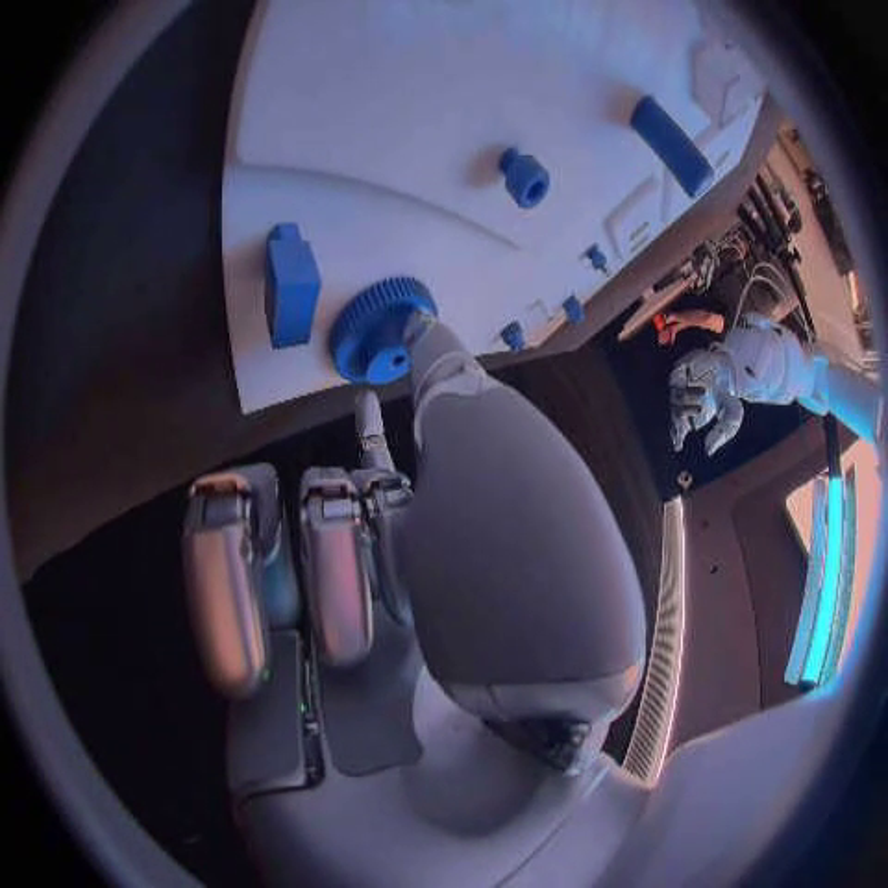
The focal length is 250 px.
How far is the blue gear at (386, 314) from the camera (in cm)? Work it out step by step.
Real size ~ 5.4 cm
Edge pixels: (352, 383), (406, 276)
Size in the image = sqrt((406 - 352)**2 + (383 - 276)**2) = 120 px
Distance = focal length * real size / size in the image = 250 * 5.4 / 120 = 11.2 cm
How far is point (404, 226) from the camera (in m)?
0.083
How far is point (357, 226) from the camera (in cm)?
7.3
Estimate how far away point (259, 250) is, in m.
0.059
